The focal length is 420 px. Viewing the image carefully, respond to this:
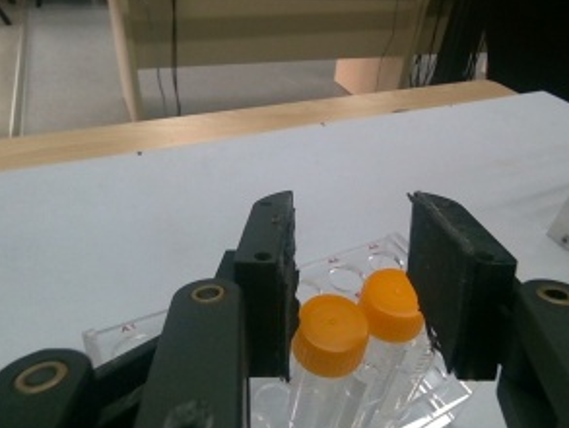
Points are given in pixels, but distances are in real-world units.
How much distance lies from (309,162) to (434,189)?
122mm

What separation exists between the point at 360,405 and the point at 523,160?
0.408 meters

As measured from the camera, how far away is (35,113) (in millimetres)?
1920

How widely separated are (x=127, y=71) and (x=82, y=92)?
0.703 m

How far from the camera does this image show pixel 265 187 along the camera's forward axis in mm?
376

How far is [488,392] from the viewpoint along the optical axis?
9.13 inches

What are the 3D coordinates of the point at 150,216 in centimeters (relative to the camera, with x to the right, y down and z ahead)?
(-10.3, 0.2, 33.3)

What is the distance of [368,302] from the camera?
0.402 feet

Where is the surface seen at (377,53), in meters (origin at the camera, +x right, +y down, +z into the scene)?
(0.396, -0.677, 1.771)

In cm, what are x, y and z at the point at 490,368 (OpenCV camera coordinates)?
(4.0, 3.0, 7.8)

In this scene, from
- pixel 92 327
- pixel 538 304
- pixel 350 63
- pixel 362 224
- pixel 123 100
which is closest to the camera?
pixel 538 304

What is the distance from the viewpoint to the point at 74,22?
3015mm

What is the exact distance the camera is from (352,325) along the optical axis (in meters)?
0.114

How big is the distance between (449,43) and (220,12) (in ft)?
2.675

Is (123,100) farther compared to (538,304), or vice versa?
(123,100)

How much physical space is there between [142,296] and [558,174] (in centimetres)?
42.4

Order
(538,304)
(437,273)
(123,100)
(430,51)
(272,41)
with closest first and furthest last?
(538,304) < (437,273) < (272,41) < (430,51) < (123,100)

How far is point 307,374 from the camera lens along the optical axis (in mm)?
117

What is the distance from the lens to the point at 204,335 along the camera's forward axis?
0.209 feet

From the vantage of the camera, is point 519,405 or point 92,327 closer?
point 519,405

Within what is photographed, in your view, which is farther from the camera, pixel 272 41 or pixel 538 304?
pixel 272 41

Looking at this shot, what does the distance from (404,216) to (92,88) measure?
2.202 metres

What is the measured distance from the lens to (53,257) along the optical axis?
0.293 m
